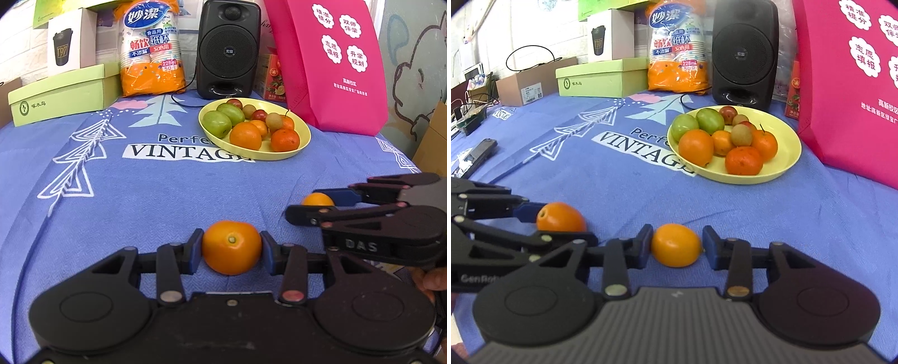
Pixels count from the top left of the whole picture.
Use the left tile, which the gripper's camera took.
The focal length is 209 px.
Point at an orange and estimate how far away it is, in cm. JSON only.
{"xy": [232, 248], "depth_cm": 12.3}
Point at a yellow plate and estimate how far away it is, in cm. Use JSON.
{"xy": [280, 157], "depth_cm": 27.1}
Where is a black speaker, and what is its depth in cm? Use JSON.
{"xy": [228, 50], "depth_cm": 35.7}
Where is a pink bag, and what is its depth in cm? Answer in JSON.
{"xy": [335, 70], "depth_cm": 35.8}
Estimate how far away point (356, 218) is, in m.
0.119
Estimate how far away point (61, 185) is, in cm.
17.9
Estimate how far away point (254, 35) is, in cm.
34.4
